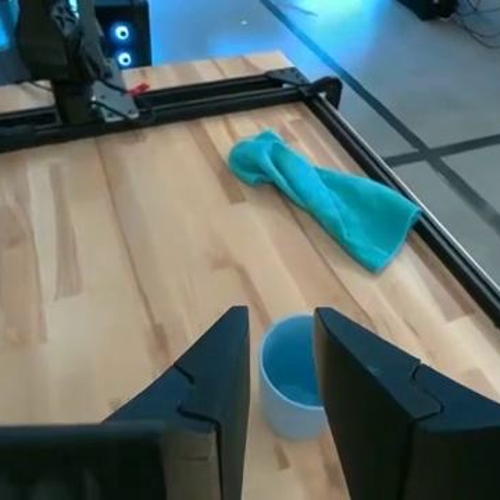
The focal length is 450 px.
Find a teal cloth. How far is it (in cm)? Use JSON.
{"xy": [364, 213], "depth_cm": 57.8}
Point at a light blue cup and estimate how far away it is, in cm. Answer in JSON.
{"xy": [302, 407], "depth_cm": 31.7}
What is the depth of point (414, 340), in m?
0.476
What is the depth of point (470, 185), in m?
1.972
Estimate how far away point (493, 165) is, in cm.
206.9
